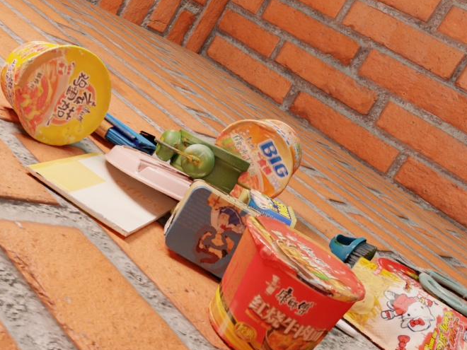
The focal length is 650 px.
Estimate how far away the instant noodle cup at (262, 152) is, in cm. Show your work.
Edge pixels: (215, 144), (300, 144)
True size ≈ 15.4 cm
Apparent size = 300 − 215 = 85 px
Distance from the camera = focal length × true size ÷ apparent size = 650 × 15.4 ÷ 85 = 117.8 cm
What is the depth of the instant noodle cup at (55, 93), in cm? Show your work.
Edge pixels: (1, 88), (110, 88)
True size ≈ 15.3 cm
Apparent size = 110 − 1 = 109 px
Distance from the camera = focal length × true size ÷ apparent size = 650 × 15.3 ÷ 109 = 91.2 cm
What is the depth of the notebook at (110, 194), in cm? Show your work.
Edge pixels: (27, 165), (175, 205)
True size ≈ 19.5 cm
Apparent size = √((175 − 27)² + (205 − 165)²) = 153 px
Distance from the camera = focal length × true size ÷ apparent size = 650 × 19.5 ÷ 153 = 82.8 cm
